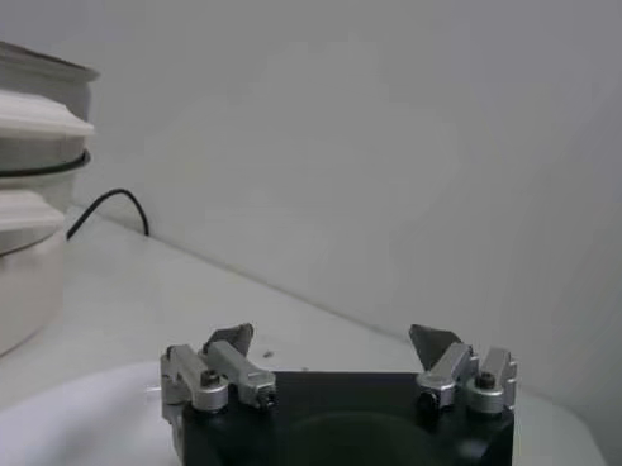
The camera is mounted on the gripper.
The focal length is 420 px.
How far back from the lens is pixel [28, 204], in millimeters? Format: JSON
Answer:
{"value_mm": 258}
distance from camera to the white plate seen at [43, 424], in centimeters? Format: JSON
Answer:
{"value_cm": 24.5}
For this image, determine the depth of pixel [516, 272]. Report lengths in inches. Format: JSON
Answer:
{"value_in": 18.5}
